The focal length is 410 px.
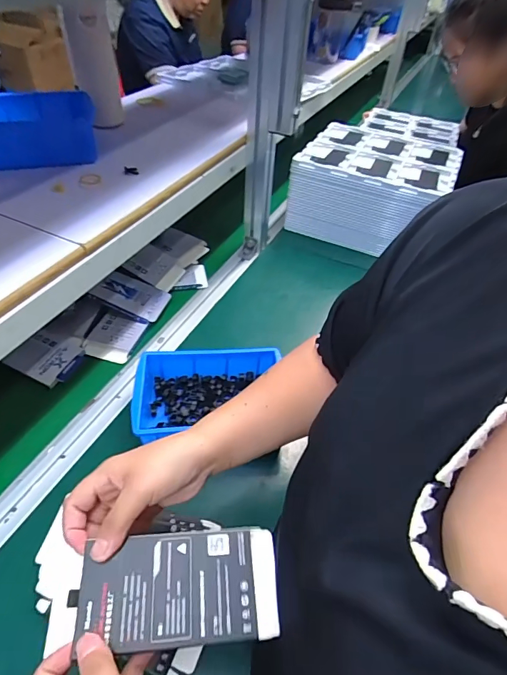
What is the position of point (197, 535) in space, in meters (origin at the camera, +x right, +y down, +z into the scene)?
(-0.047, 0.165, 0.340)

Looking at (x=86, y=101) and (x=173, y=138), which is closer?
(x=86, y=101)

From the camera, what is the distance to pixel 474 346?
206 millimetres

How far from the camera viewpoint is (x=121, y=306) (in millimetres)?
684

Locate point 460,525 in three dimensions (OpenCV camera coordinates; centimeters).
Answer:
(9.8, 8.9, 19.3)

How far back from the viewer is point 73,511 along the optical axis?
33.4cm

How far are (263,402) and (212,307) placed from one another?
14.86 inches

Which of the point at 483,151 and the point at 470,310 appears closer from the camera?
the point at 470,310

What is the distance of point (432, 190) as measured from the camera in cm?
79.4

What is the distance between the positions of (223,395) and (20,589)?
1.029 ft

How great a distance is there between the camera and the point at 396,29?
1.581m

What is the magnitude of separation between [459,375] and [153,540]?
0.881 ft

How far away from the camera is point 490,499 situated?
0.188m

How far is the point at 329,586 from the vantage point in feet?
0.744

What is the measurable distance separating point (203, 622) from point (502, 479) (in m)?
0.242

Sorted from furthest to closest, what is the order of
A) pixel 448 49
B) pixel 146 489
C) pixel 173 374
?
pixel 448 49
pixel 173 374
pixel 146 489

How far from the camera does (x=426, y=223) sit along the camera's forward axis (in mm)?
266

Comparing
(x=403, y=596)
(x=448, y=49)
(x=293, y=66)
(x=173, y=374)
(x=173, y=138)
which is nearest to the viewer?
(x=403, y=596)

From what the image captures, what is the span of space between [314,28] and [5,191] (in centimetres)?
98.4

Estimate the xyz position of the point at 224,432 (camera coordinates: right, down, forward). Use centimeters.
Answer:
(-2.6, 8.4, 36.5)

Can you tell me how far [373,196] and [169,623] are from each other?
2.546 ft

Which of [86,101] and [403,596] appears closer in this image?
[403,596]

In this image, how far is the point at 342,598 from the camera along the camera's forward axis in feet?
0.707
